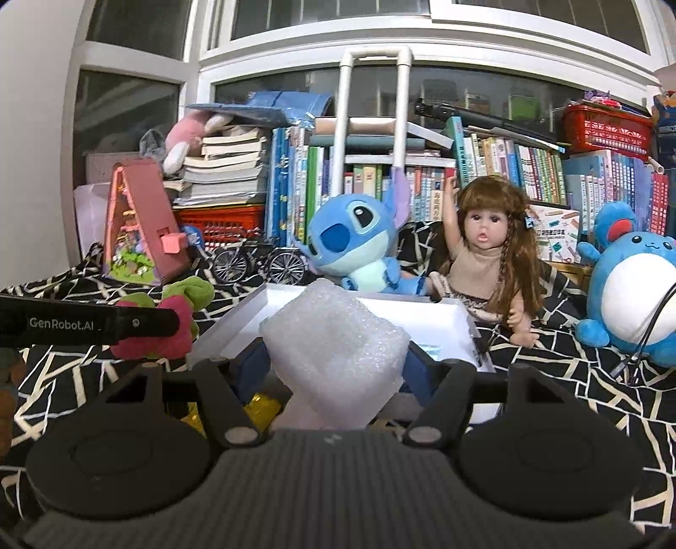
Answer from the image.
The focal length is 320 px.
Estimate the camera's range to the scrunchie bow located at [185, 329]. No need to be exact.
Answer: Roughly 20 centimetres.
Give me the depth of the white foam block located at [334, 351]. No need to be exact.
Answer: About 14 centimetres from the camera.
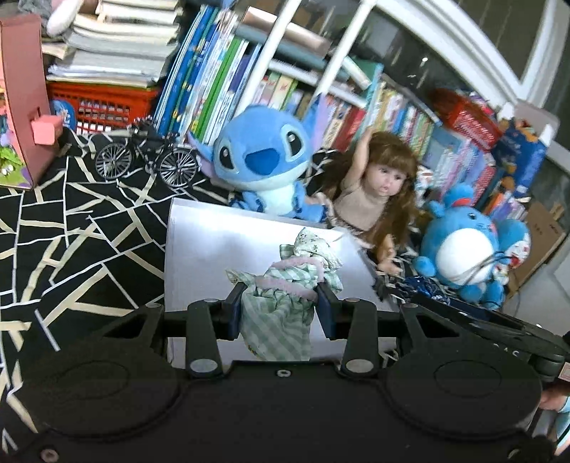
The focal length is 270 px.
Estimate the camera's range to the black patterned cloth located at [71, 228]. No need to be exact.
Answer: Roughly 25 centimetres.
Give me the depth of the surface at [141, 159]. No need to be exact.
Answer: About 38 centimetres from the camera.
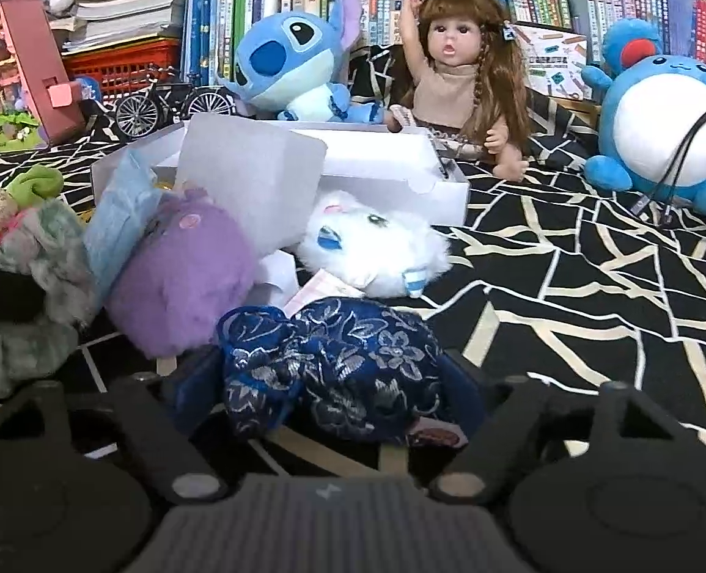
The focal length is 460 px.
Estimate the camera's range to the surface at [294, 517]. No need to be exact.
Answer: Roughly 6 centimetres.
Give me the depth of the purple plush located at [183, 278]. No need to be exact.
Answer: About 17 centimetres from the camera.
